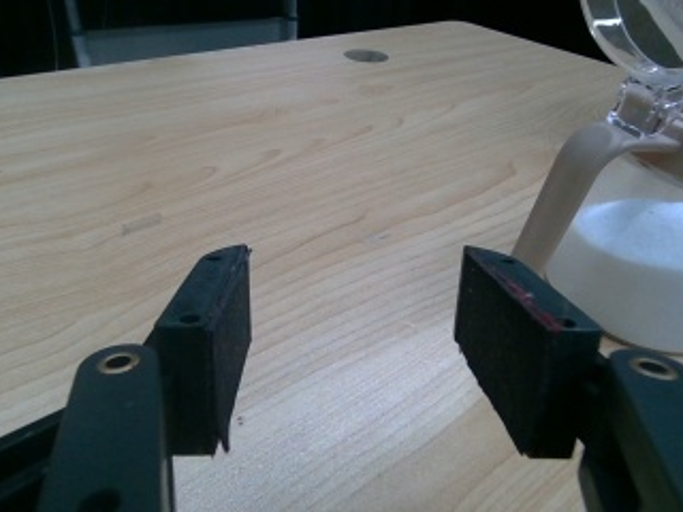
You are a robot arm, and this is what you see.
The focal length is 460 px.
Find a jar and give the pixel. -> (658, 257)
